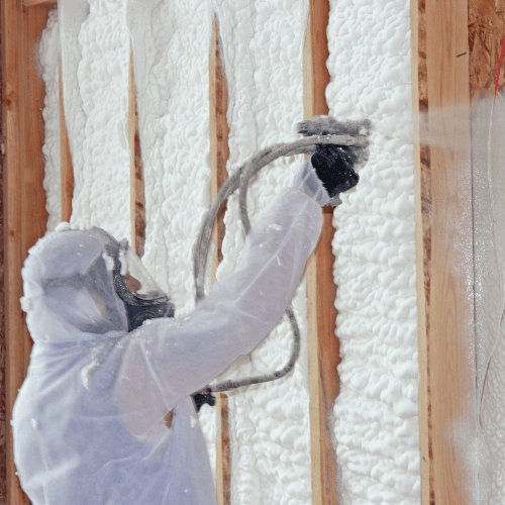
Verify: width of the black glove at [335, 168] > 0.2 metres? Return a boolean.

False

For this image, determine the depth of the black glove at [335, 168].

1.7 metres

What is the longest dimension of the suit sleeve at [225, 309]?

0.6 metres

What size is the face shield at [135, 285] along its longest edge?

0.2 metres

